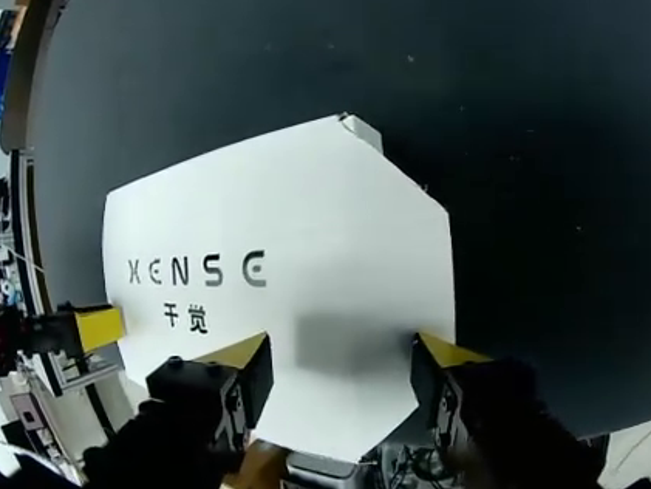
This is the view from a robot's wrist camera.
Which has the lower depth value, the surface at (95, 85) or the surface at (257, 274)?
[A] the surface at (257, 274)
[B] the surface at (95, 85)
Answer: A
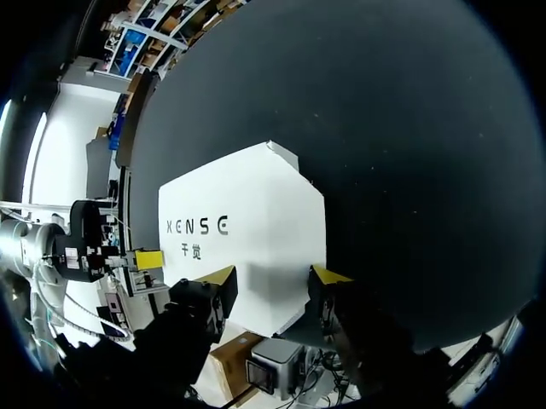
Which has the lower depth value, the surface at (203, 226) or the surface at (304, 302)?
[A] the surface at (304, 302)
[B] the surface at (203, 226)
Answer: A
